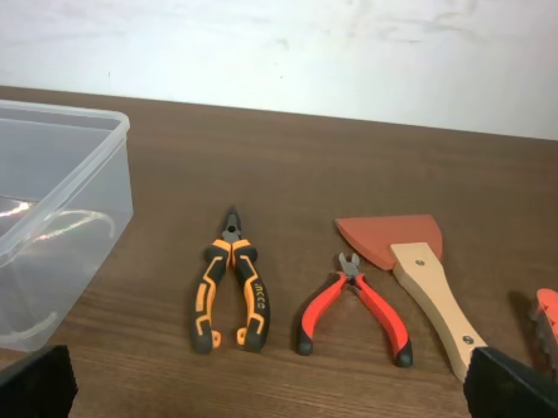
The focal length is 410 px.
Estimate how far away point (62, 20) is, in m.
0.598
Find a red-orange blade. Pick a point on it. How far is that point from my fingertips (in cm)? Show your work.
Where the fingertips would meet: pixel (264, 366), depth ≈ 9.5 cm
Red-orange blade: pixel (371, 234), depth ≈ 37.2 cm
Forward = object depth - fingertip depth = 37.2 - 9.5 = 27.7 cm
Right of the fingertips ≈ 9.7 cm
Down from the fingertips ≈ -1.8 cm
Straight-line distance = √(forward² + right² + down²) = √(27.7² + 9.7² + (-1.8)²) = 29.4 cm
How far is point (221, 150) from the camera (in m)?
0.513
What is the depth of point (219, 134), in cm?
55.0
